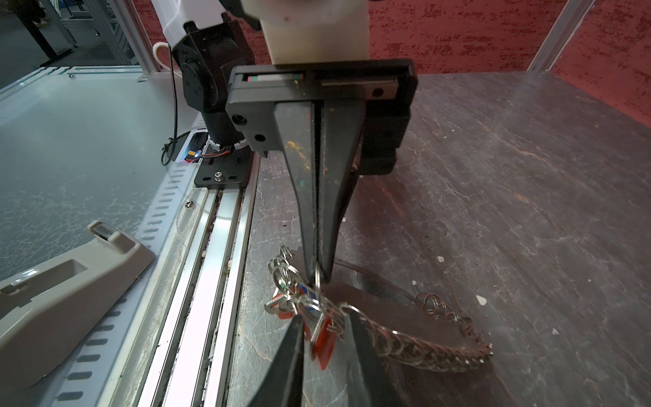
Query: Pixel (235, 24) is further than pixel (528, 395) by how much, in metres? Tell me briefly.
Result: by 0.098 metres
Query: Now find how far pixel (97, 229) is from pixel (59, 290). In metres, please. Answer in a sentence.
Result: That's roughly 0.055 metres.
Query: What depth would a depth sensor at the camera report for pixel (70, 302), in metres? Tell me briefly.
Result: Roughly 0.182 metres.
Query: Determine whether pixel (350, 153) or pixel (97, 229) is closer to the camera. Tell me briefly.
Result: Pixel (350, 153), by the look of it.
